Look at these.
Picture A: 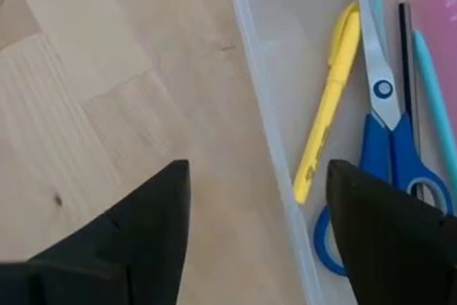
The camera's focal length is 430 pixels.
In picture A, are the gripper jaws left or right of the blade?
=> left
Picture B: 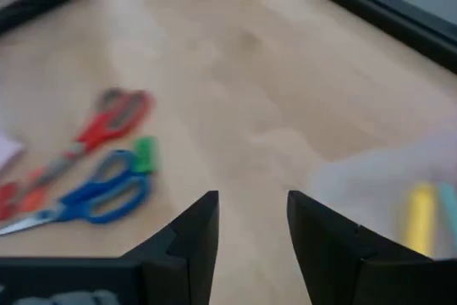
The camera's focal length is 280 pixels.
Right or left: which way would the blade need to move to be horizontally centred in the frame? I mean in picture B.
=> right
